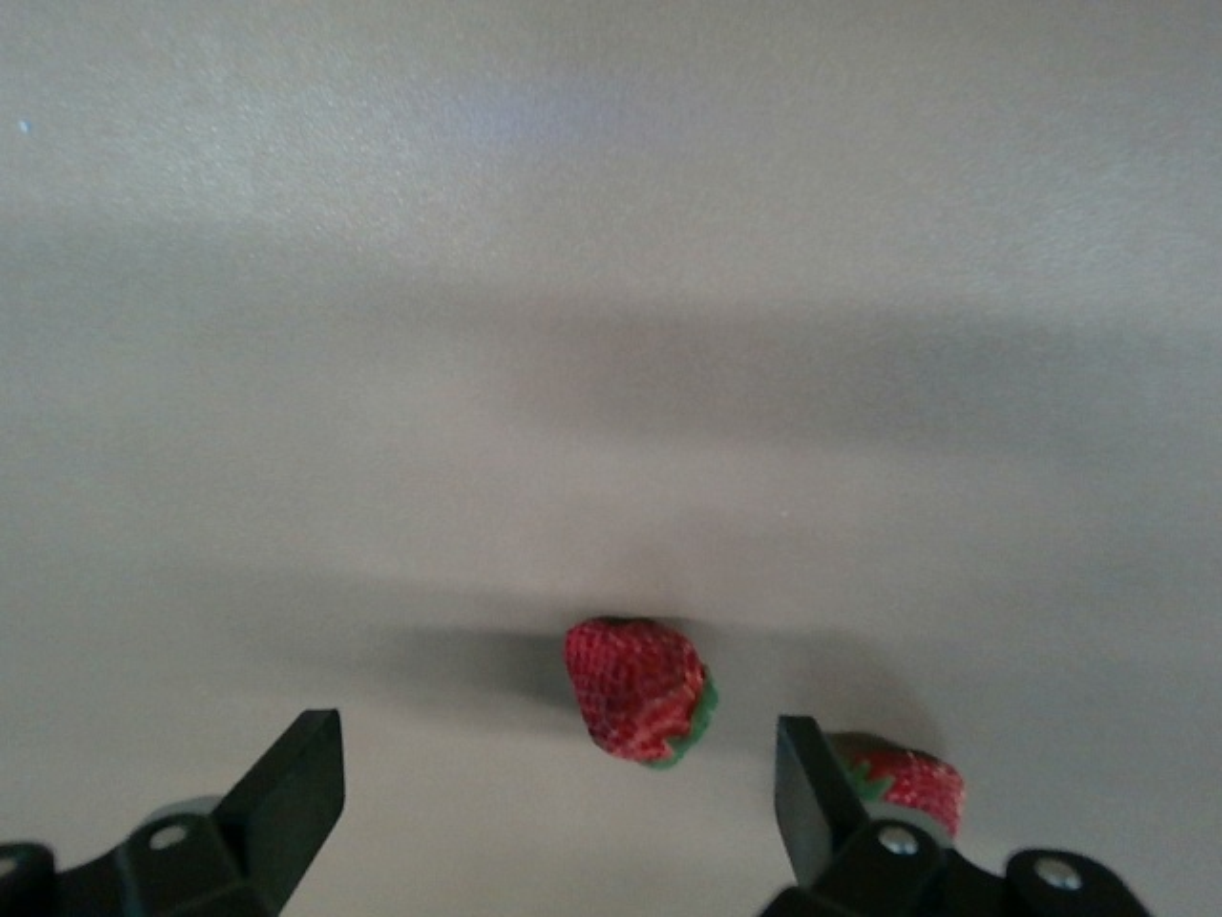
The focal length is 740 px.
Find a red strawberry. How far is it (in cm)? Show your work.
Pixel: (646, 696)
Opposite edges: (621, 619), (669, 764)
Apparent size = sqrt((669 - 621)^2 + (764 - 619)^2) = 153 px
Real size: about 3.5 cm
Distance = focal length * real size / apparent size = 740 * 3.5 / 153 = 16.9 cm
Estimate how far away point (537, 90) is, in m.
0.154
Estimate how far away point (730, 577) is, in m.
0.183
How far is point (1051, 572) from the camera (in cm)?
18.0
